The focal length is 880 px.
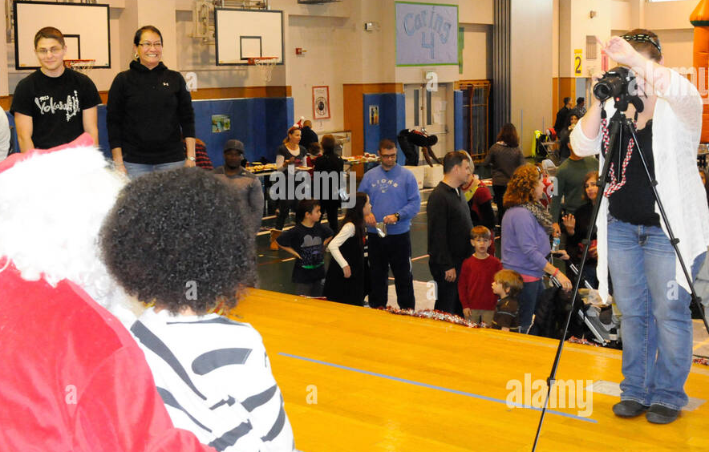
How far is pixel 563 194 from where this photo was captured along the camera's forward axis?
844 cm

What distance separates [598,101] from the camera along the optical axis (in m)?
3.63

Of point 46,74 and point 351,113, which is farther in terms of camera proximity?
point 351,113

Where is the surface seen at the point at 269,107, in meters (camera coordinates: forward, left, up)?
(15.91, 1.54, 2.15)

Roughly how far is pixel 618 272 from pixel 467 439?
3.17ft

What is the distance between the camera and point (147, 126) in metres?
5.61

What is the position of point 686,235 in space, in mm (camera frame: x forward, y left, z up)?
(3587, -1330, -37)

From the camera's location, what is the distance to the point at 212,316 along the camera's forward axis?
5.81 ft

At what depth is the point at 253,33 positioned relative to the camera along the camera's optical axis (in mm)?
14888

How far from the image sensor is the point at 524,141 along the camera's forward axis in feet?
73.2

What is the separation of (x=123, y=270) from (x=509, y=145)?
931 cm

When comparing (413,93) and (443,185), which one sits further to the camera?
(413,93)

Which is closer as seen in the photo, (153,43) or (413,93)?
(153,43)

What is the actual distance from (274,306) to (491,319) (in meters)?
1.52

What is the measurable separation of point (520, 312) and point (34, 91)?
11.5 feet

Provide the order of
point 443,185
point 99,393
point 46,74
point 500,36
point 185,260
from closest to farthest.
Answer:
point 99,393 < point 185,260 < point 46,74 < point 443,185 < point 500,36

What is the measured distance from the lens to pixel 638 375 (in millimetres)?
3893

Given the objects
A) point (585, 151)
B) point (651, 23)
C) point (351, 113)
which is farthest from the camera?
point (651, 23)

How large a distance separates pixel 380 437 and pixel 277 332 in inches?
70.7

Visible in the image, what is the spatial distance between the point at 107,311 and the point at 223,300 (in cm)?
32

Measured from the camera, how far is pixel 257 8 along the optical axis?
15.3 m

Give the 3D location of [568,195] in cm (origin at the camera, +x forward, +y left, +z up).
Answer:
(835, -200, 29)

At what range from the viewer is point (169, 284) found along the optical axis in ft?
5.50
